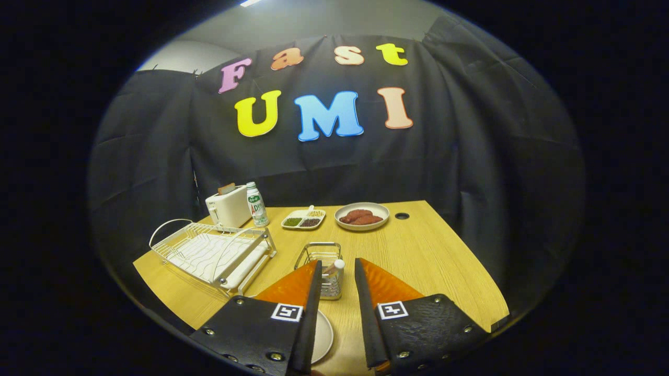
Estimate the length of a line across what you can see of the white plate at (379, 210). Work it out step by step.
True span ≈ 20.2 cm
Edge pixels: (334, 216), (389, 216)
Apparent span = 389 − 334 = 55 px
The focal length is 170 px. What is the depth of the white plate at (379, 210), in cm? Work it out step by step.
Depth = focal length × true span / apparent span = 170 × 20.2 / 55 = 62.4 cm
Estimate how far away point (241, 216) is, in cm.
62.7
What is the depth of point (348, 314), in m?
0.227
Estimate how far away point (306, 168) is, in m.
0.895
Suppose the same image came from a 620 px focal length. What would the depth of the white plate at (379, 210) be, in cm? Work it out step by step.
Depth = focal length × true span / apparent span = 620 × 20.2 / 55 = 227.7 cm
